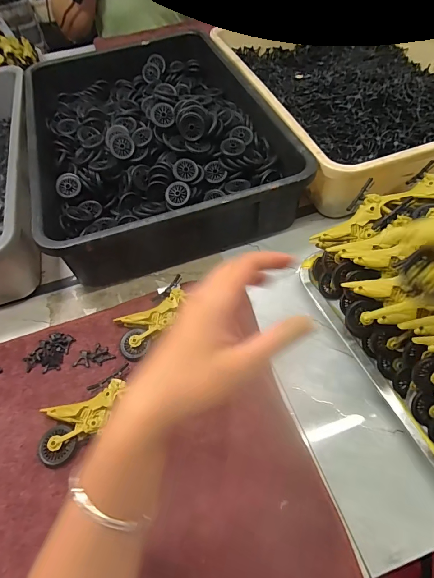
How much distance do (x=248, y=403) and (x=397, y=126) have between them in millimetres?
494

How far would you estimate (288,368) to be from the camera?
38.4 centimetres

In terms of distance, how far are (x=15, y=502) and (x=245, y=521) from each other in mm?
215

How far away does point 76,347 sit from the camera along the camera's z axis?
16.35 inches

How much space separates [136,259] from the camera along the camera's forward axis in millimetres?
452

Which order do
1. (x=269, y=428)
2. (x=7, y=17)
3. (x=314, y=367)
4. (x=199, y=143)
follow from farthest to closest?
(x=7, y=17) → (x=199, y=143) → (x=314, y=367) → (x=269, y=428)

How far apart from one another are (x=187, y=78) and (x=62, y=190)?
0.373 meters

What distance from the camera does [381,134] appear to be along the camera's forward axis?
1.825 feet

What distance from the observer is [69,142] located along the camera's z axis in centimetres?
55.4

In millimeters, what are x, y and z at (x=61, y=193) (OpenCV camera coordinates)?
(-226, -139, 504)

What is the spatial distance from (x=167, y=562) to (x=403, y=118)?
65.9 cm

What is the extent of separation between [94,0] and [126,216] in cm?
75.2

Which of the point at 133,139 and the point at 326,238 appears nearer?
the point at 326,238

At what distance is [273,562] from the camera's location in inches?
11.38

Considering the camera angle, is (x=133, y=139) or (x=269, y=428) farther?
(x=133, y=139)

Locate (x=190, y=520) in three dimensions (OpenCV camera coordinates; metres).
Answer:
(-0.024, 0.207, 0.309)

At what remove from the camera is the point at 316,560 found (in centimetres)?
28.6

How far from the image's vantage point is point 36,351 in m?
0.412

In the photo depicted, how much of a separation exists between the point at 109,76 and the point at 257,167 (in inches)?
16.41

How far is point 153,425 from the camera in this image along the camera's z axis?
0.647 ft

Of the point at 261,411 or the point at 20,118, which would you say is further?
the point at 20,118

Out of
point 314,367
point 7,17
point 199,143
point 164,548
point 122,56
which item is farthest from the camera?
point 7,17

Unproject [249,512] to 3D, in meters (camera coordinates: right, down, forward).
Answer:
(0.029, 0.201, 0.311)
